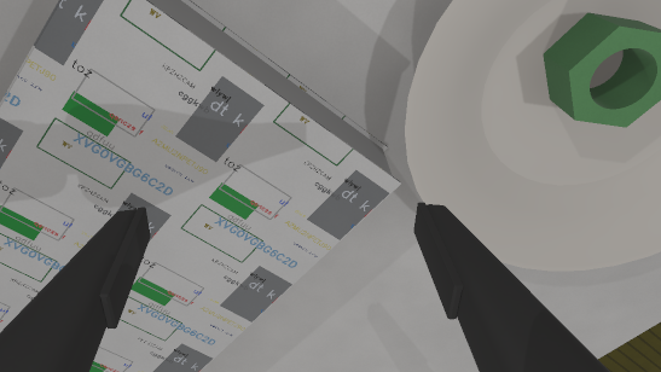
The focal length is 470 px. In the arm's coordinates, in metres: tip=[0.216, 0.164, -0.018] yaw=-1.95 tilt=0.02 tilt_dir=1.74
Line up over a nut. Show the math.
Nut: at (630, 80)
Where the gripper would land: (285, 123)
Error right in the image ≈ 0.141 m
Error up in the image ≈ 0.012 m
Image right, in the arm's axes = (cos(yaw), sin(yaw)) = (cos(-1.95), sin(-1.95)) = (-0.370, -0.929)
Image up, in the arm's axes = (-sin(yaw), cos(yaw)) = (0.929, -0.370)
Move = error right × image right + error up × image up = 0.141 × (-0.370, -0.929) + 0.012 × (0.929, -0.370) = (-0.041, -0.135) m
Goal = tip + move = (0.216, 0.164) + (-0.041, -0.135) = (0.175, 0.029) m
Distance to move = √((-0.041)² + (-0.135)²) = 0.141 m
Lined up before the move (within 0.02 m)? 0.141 ≥ 0.02, so no
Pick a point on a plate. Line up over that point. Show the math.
Plate: at (508, 114)
Where the gripper would land: (285, 123)
Error right in the image ≈ 0.098 m
Error up in the image ≈ -0.008 m
Image right, in the arm's axes = (cos(yaw), sin(yaw)) = (cos(-1.95), sin(-1.95)) = (-0.370, -0.929)
Image up, in the arm's axes = (-sin(yaw), cos(yaw)) = (0.929, -0.370)
Move = error right × image right + error up × image up = 0.098 × (-0.370, -0.929) + (-0.008) × (0.929, -0.370) = (-0.044, -0.088) m
Goal = tip + move = (0.216, 0.164) + (-0.044, -0.088) = (0.172, 0.076) m
Distance to move = √((-0.044)² + (-0.088)²) = 0.098 m
Lined up before the move (within 0.02 m)? 0.098 ≥ 0.02, so no
